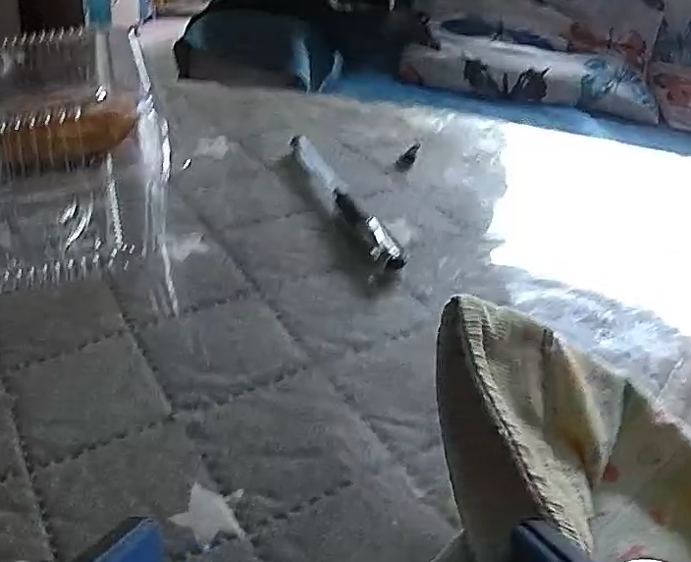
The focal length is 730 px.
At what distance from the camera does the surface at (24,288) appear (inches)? 11.6 inches, roughly.
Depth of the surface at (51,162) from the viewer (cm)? Its depth is about 27.5 centimetres.
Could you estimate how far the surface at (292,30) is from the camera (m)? I'd say 1.286 metres.
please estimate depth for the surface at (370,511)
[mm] Looks like 205 millimetres.
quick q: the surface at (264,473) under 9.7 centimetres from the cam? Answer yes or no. no
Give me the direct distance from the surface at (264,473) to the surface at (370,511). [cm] That's roughly 3.5 centimetres.
